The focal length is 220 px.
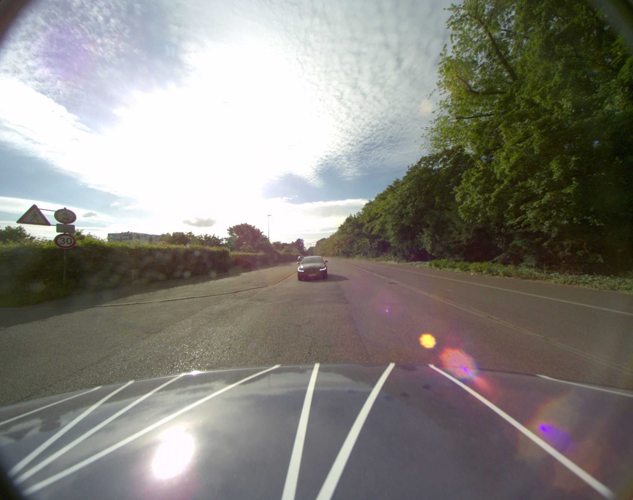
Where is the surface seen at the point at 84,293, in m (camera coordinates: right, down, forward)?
(-9.68, 1.70, 9.21)

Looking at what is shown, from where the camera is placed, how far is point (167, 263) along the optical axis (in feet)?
45.6

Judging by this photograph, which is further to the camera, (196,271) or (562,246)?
(196,271)

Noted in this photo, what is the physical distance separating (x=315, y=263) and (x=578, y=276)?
42.1 feet

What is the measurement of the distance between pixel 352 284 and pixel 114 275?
1191 centimetres

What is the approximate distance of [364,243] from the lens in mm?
51135

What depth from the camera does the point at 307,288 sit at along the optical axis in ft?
34.8

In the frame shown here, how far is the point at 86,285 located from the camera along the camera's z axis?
9.29m

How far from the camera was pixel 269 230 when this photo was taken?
36.5 meters

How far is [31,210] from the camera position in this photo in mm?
8046

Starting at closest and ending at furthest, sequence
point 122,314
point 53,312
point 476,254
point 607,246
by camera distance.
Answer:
point 122,314 < point 53,312 < point 607,246 < point 476,254

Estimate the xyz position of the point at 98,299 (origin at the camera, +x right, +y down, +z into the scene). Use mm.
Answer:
(-8578, 1859, 8701)

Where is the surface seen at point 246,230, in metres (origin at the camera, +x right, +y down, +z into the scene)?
(-16.77, -5.15, 52.55)

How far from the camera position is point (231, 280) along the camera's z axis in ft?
50.4

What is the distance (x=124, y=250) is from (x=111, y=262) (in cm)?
100

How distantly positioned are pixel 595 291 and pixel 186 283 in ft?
58.7

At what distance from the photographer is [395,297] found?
29.4ft

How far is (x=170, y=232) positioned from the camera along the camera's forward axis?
55.8 meters

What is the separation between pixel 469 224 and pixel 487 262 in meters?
3.75

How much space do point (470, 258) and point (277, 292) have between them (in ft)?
46.6

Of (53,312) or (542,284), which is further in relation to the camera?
(542,284)

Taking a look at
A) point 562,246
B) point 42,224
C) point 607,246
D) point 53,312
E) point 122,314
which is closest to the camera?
point 122,314

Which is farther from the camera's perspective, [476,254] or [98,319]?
[476,254]
